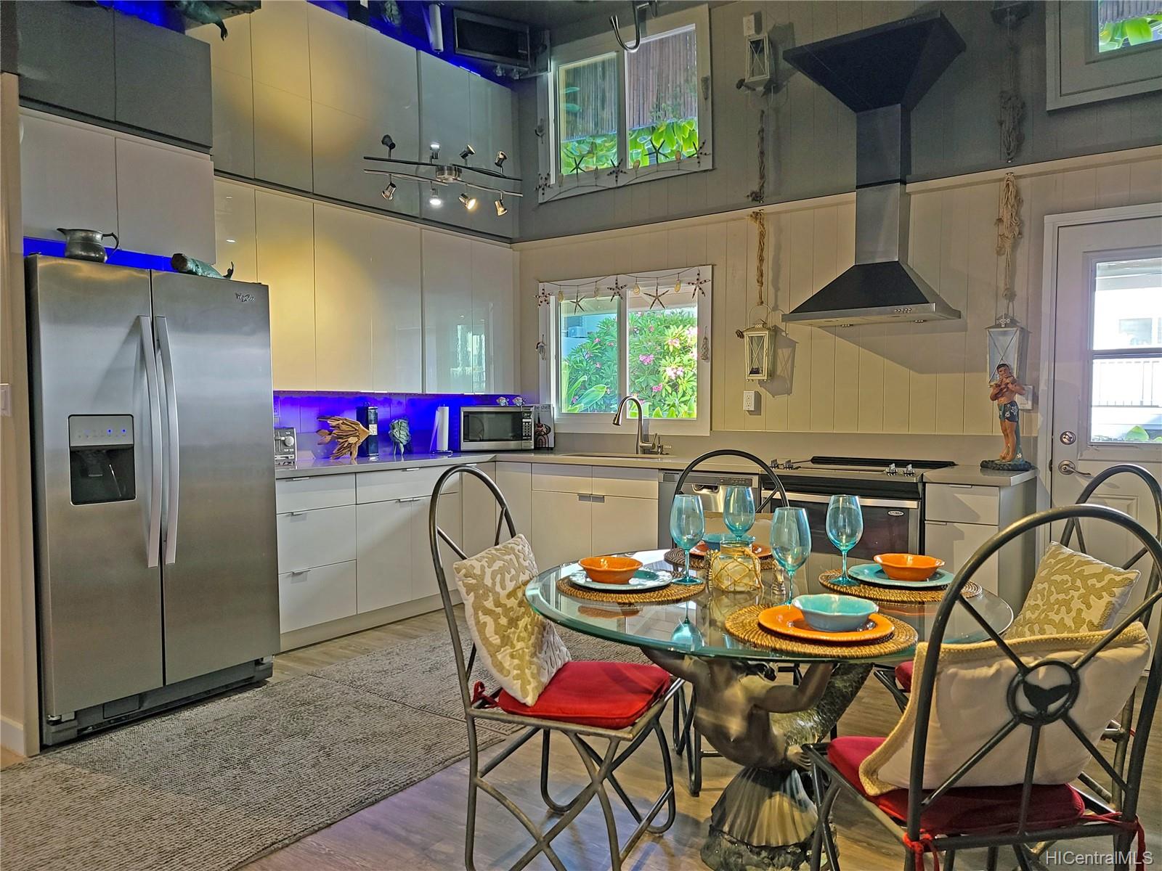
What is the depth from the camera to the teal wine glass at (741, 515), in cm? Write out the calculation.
Opposite edges: (739, 485), (739, 539)
Real size across the line of sight ≈ 16.4 cm
Apparent size = 539 - 485 = 54 px
Focal length ≈ 840 px
Distance = focal length * real size / apparent size = 840 * 16.4 / 54 = 255.1 cm
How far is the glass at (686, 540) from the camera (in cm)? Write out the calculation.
Opposite edges: (687, 494), (687, 585)
Real size across the line of sight ≈ 23.5 cm
Apparent size = 585 - 494 = 91 px
Distance = focal length * real size / apparent size = 840 * 23.5 / 91 = 216.9 cm
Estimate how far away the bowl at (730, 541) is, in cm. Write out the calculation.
Opposite edges: (699, 546), (754, 540)
Real size across the line of sight ≈ 16.9 cm
Apparent size = sqrt((754 - 699)^2 + (546 - 540)^2) = 55 px
Distance = focal length * real size / apparent size = 840 * 16.9 / 55 = 258.1 cm
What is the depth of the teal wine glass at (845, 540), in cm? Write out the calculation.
Opposite edges: (844, 494), (844, 585)
Real size across the line of sight ≈ 23.2 cm
Apparent size = 585 - 494 = 91 px
Distance = focal length * real size / apparent size = 840 * 23.2 / 91 = 214.2 cm
